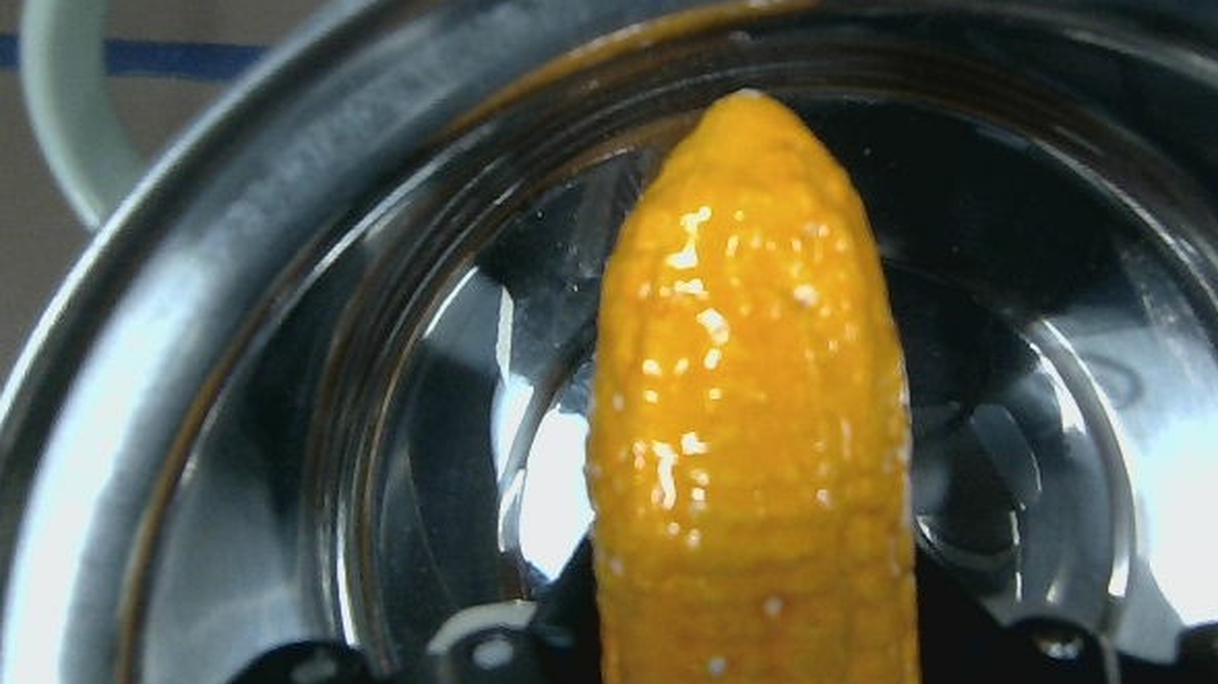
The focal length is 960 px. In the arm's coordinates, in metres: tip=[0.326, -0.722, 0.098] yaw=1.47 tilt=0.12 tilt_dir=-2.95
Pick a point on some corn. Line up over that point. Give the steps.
Corn: at (751, 416)
Going straight down, the gripper lands at: (736, 554)
Error right in the image ≈ 0.001 m
Error up in the image ≈ 0.032 m
Image right, in the arm's axes = (cos(yaw), sin(yaw)) = (cos(1.47), sin(1.47)) = (0.101, 0.995)
Image up, in the arm's axes = (-sin(yaw), cos(yaw)) = (-0.995, 0.101)
Move = error right × image right + error up × image up = 0.001 × (0.101, 0.995) + 0.032 × (-0.995, 0.101) = (-0.032, 0.004) m
New position = tip + move = (0.326, -0.722) + (-0.032, 0.004) = (0.294, -0.718) m
Distance to move = √((-0.032)² + 0.004²) = 0.032 m
Lined up before the move (within 0.02 m)? 0.032 ≥ 0.02, so no
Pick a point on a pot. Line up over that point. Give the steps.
Pot: at (296, 395)
Going straight down, the gripper lands at: (736, 554)
Error right in the image ≈ -0.076 m
Error up in the image ≈ 0.026 m
Image right, in the arm's axes = (cos(yaw), sin(yaw)) = (cos(1.47), sin(1.47)) = (0.101, 0.995)
Image up, in the arm's axes = (-sin(yaw), cos(yaw)) = (-0.995, 0.101)
Move = error right × image right + error up × image up = -0.076 × (0.101, 0.995) + 0.026 × (-0.995, 0.101) = (-0.034, -0.073) m
New position = tip + move = (0.326, -0.722) + (-0.034, -0.073) = (0.292, -0.795) m
Distance to move = √((-0.034)² + (-0.073)²) = 0.081 m
Lined up before the move (within 0.02 m)? 0.081 ≥ 0.02, so no
